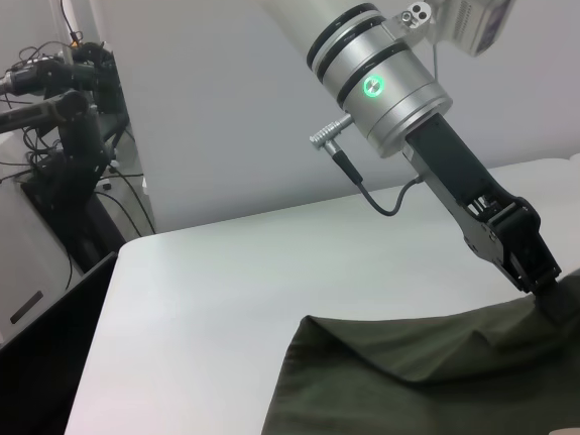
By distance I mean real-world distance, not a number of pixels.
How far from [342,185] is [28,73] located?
1.011m

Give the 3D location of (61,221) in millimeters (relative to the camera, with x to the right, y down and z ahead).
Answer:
(-669, 12, 1790)

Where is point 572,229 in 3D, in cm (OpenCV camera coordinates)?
(27.8, 1.2, 61.1)

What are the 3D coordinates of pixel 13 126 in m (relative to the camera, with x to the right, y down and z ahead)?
(-0.683, -0.225, 1.516)

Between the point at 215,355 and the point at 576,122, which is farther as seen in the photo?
the point at 576,122

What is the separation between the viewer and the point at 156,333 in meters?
0.554

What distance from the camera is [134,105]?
0.779m

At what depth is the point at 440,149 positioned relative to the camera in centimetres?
42.0

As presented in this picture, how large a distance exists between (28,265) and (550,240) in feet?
5.064

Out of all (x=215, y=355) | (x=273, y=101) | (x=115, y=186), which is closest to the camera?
(x=215, y=355)

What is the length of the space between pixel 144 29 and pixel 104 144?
0.907m

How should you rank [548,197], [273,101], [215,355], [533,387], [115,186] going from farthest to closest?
[115,186], [273,101], [548,197], [215,355], [533,387]

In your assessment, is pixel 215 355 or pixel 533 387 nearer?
pixel 533 387

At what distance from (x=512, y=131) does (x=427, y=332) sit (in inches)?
18.30

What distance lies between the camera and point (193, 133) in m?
0.797

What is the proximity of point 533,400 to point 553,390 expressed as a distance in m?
0.017

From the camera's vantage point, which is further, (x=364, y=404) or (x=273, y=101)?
(x=273, y=101)

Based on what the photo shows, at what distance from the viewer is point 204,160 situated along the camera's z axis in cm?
81.1

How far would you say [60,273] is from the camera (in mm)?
1833

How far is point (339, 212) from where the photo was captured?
2.493 feet

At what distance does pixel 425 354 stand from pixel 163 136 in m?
0.480

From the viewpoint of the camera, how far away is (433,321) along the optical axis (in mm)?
487

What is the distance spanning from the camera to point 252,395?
448 millimetres
